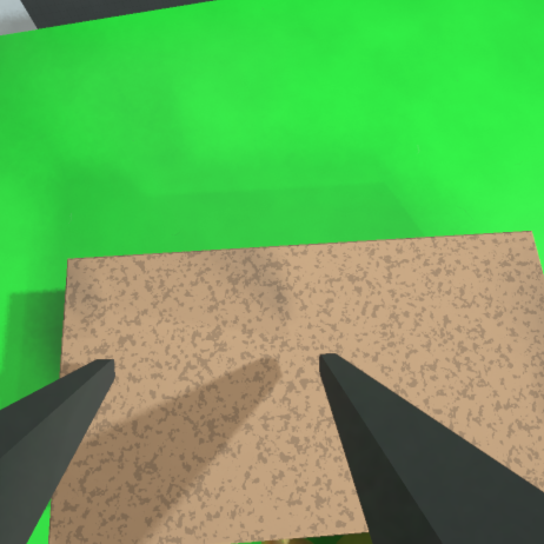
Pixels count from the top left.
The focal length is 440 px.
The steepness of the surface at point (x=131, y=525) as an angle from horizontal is 0°.
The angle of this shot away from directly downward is 16°.
